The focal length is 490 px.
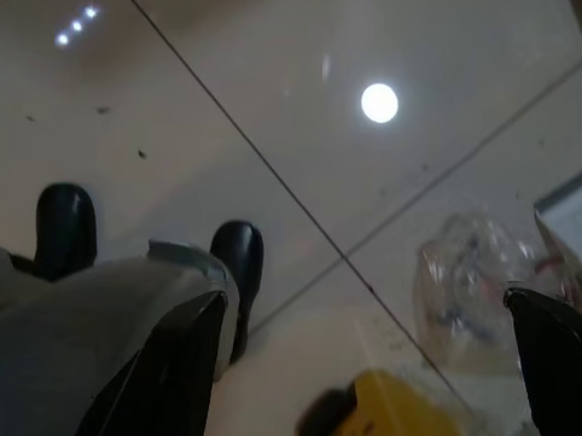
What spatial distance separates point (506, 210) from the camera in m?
0.614

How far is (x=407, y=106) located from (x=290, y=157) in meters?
0.163

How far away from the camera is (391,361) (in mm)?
644

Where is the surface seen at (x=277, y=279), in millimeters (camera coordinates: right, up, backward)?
(-17, -80, -643)

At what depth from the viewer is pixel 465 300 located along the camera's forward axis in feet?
1.974

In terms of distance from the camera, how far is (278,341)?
2.130ft

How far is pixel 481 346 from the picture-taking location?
23.02 inches

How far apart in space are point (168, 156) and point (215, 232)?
112 millimetres

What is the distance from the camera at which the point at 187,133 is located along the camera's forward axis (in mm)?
625

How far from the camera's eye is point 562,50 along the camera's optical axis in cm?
60.4

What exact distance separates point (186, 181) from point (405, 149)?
0.924 feet

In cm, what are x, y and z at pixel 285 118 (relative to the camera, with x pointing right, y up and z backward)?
(-0.6, 12.6, -62.3)

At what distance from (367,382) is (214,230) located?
0.274m

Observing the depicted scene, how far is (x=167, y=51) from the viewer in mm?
617
